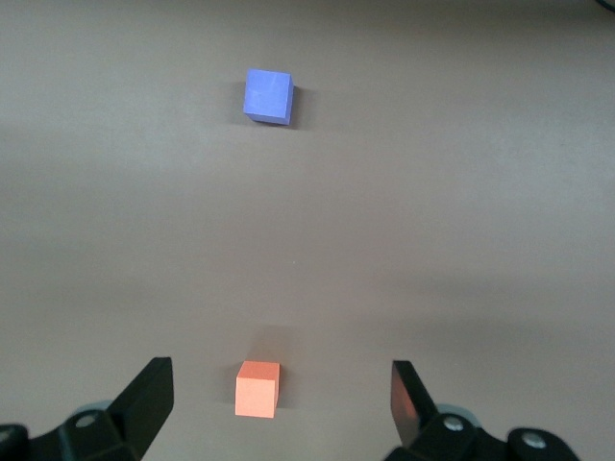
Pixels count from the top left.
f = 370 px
Which one is more in the foreground, pixel column 165, row 154 or the purple block? the purple block
Where in the image do you see the orange block, and how far from the camera (in inches)? column 257, row 388, 22.3 inches
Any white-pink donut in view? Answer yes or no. no
Along the viewing direction, how far away is pixel column 581, row 144 in inches? 22.0 inches
Is pixel column 117, row 402 or is pixel column 392, row 196 the farther one from the camera? pixel column 392, row 196
